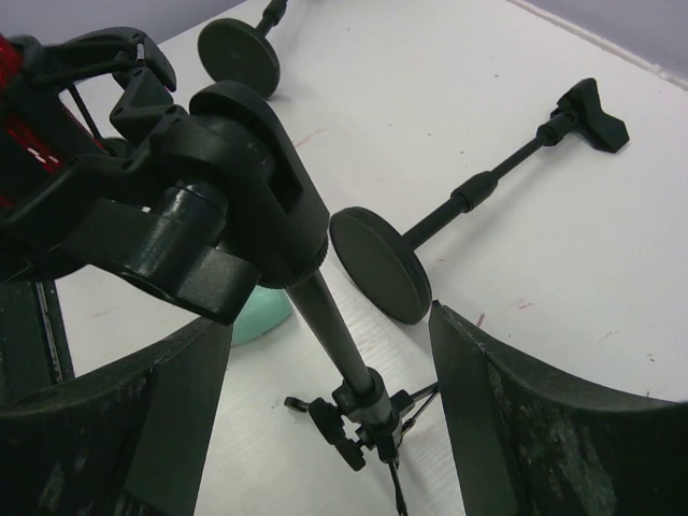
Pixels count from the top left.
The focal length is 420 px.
Along the viewing direction, how far away is pixel column 278, row 471? [inches]
13.1 inches

how far behind pixel column 538, row 345, depth-wise, is pixel column 488, row 165? [inches]
4.2 inches

what is distance of pixel column 254, row 415 to the camera
[inches]
14.1 inches

Which is further off, pixel column 595, row 38 or pixel column 486, row 421?
Pixel column 595, row 38

How far do you reckon pixel column 254, row 415 is from pixel column 278, row 471? [inches]
2.0 inches

